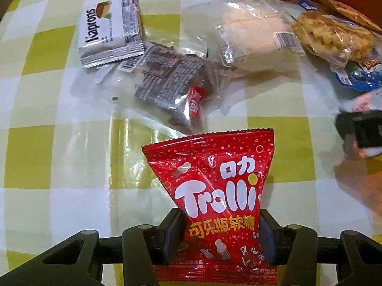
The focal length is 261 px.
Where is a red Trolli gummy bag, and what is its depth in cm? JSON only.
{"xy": [219, 192], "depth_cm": 14.0}
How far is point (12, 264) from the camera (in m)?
0.153
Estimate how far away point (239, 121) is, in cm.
20.5
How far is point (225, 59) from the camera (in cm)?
17.9
